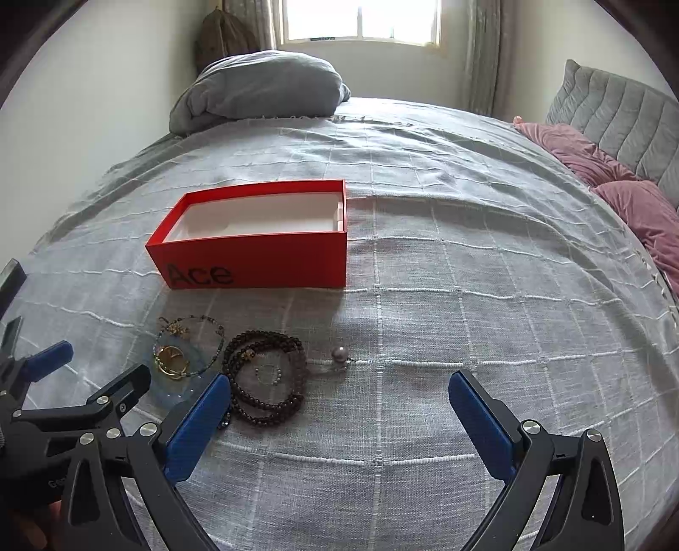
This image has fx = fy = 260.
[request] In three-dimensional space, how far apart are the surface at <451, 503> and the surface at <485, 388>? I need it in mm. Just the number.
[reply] 86
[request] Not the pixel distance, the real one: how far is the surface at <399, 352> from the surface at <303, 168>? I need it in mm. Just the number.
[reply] 337
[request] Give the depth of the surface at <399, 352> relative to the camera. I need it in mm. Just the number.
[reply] 181
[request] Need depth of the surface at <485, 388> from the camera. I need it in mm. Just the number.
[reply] 162
